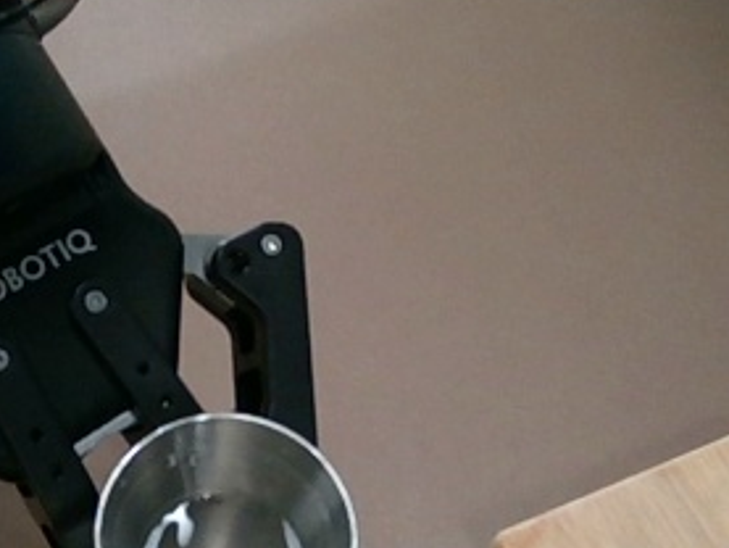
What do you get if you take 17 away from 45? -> Taking 17 away from 45 leaves 28.
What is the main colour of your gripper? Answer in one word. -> Black
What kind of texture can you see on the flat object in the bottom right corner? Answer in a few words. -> Light wood grain
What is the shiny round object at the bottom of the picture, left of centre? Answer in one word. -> Cup
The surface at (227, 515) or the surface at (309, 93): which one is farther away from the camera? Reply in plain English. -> The farther one is the surface at (309, 93).
